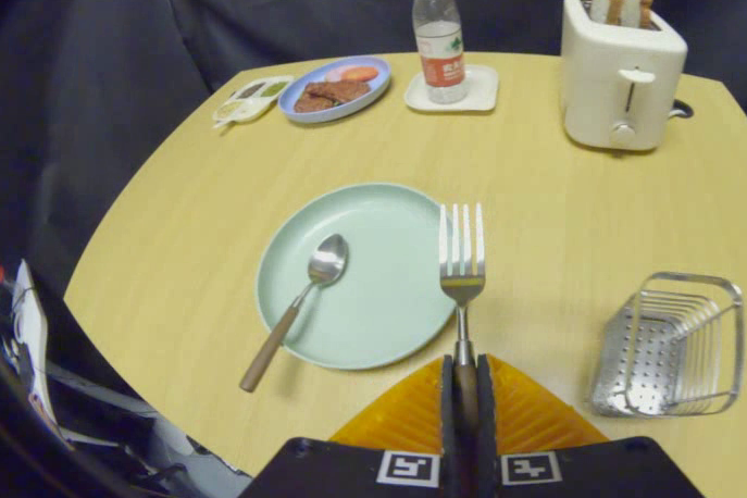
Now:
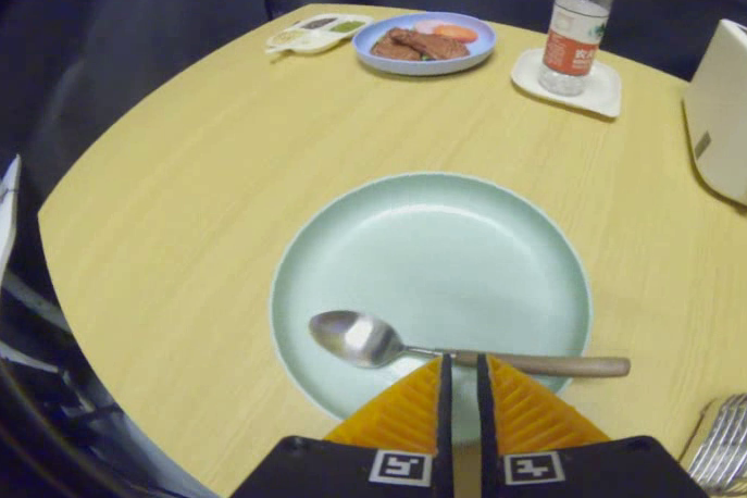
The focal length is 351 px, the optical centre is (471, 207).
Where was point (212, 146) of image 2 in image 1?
[196, 209]
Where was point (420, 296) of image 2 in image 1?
[352, 275]
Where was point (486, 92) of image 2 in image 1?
[388, 118]
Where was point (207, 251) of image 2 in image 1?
[212, 281]
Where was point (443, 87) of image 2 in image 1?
[355, 123]
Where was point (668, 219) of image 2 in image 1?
[543, 180]
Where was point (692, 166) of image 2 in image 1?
[563, 130]
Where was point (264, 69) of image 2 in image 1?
[216, 142]
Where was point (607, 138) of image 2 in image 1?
[487, 128]
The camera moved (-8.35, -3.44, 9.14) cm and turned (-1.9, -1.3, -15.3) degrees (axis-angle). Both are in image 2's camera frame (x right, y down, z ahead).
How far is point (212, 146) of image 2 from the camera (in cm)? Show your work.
Match in image 1: (196, 209)
Lens distortion: too large to triangulate
Estimated depth ~ 30.7 cm
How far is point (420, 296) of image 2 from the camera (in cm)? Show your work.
Match in image 1: (352, 275)
Lens distortion: too large to triangulate
Estimated depth ~ 22.1 cm
